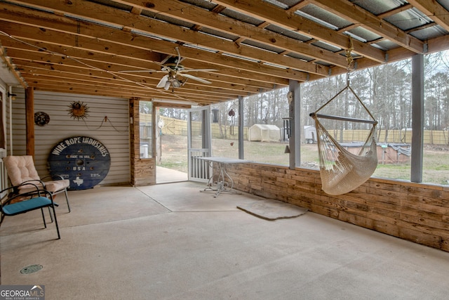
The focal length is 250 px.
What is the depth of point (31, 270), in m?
2.256
